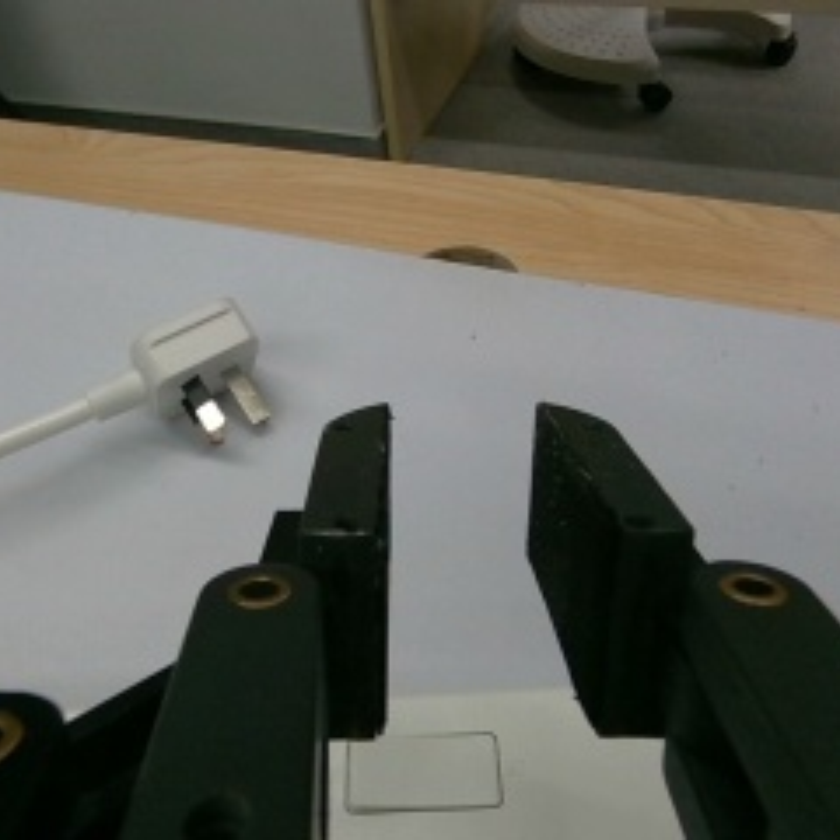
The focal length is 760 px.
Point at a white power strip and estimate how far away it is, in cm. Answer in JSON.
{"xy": [488, 764], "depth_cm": 14.7}
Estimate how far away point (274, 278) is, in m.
0.300
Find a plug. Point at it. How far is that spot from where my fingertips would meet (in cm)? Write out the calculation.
Where the fingertips would meet: pixel (457, 464), depth ~ 11.2 cm
Plug: pixel (190, 355), depth ~ 22.6 cm
Forward = object depth - fingertip depth = 22.6 - 11.2 = 11.4 cm
Right of the fingertips ~ -7.0 cm
Down from the fingertips ~ -2.6 cm
Straight-line distance = sqrt(forward**2 + right**2 + down**2) = sqrt(11.4**2 + (-7.0)**2 + (-2.6)**2) = 13.6 cm
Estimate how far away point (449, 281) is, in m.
0.288
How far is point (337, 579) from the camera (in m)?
0.076
